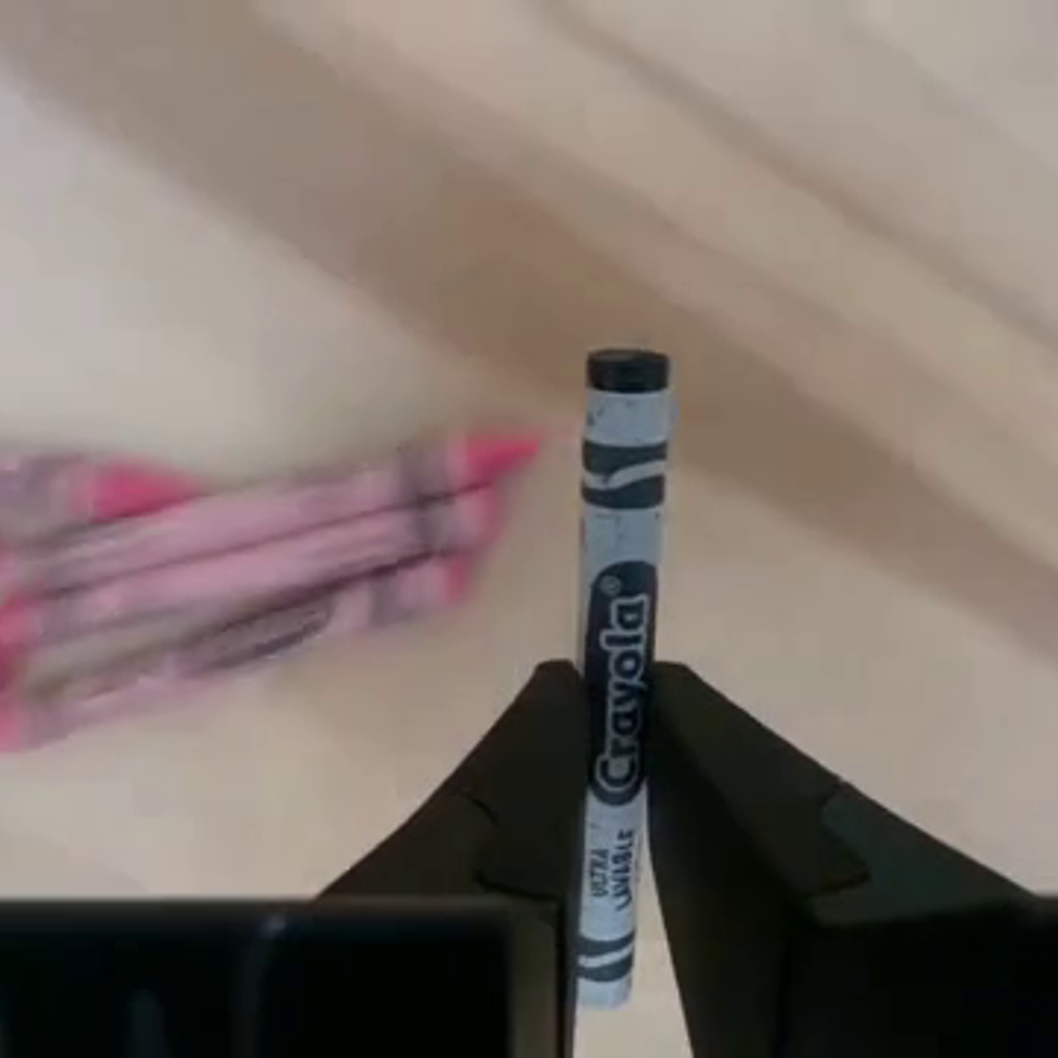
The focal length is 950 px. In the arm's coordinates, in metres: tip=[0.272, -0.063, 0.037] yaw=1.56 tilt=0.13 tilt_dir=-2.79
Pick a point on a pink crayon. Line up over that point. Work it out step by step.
Pink crayon: at (24, 718)
Spot straight below the gripper: (609, 583)
Gap right in the image ≈ -0.096 m
Gap up in the image ≈ -0.023 m
Image right, in the arm's axes = (cos(yaw), sin(yaw)) = (cos(1.56), sin(1.56)) = (0.011, 1.000)
Image up, in the arm's axes = (-sin(yaw), cos(yaw)) = (-1.000, 0.011)
Move = gap right × image right + gap up × image up = -0.096 × (0.011, 1.000) + (-0.023) × (-1.000, 0.011) = (0.022, -0.096) m
Target = tip + move = (0.272, -0.063) + (0.022, -0.096) = (0.294, -0.159) m
Distance to move = √(0.022² + (-0.096)²) = 0.098 m
Lined up before the move (within 0.02 m)? 0.098 ≥ 0.02, so no
